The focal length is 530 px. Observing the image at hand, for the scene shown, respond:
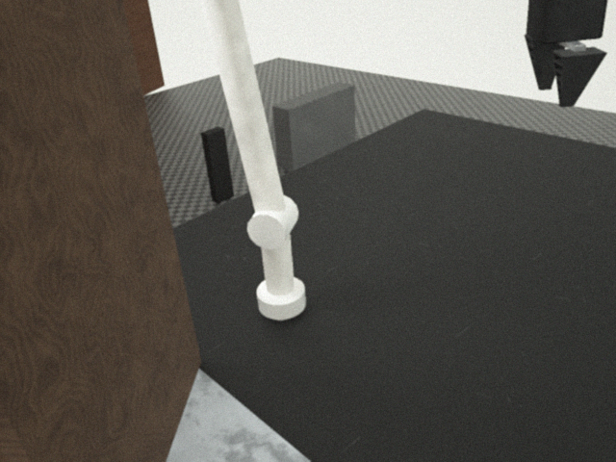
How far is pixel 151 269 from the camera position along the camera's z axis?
0.542 m

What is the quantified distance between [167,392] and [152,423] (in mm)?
48

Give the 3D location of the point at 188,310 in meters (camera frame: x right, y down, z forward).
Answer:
(-0.147, 0.098, 0.655)

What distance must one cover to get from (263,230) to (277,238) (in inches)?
0.85

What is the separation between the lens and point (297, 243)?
94.8 centimetres

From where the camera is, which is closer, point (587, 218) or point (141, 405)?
point (141, 405)

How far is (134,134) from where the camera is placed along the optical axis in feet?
1.652

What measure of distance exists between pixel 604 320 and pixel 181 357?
0.566 metres

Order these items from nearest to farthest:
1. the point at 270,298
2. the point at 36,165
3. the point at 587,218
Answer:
1. the point at 36,165
2. the point at 270,298
3. the point at 587,218

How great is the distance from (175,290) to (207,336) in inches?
6.32

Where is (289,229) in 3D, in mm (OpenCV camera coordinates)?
(-25, -2, 708)

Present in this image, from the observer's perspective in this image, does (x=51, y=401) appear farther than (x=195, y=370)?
No

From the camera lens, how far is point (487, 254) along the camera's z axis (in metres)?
0.884

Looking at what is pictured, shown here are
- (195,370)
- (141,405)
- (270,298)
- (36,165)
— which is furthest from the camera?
(270,298)

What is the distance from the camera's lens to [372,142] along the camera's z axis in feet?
4.400

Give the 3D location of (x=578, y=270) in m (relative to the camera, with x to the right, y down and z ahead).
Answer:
(0.423, 0.062, 0.831)

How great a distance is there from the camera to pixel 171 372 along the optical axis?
0.597 metres

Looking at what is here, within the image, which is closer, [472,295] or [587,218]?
[472,295]

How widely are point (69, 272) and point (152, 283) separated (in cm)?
15.6

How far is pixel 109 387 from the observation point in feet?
1.477

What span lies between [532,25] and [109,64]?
398 millimetres

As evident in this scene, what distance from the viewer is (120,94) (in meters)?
0.476

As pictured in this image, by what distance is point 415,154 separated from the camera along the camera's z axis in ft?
4.140
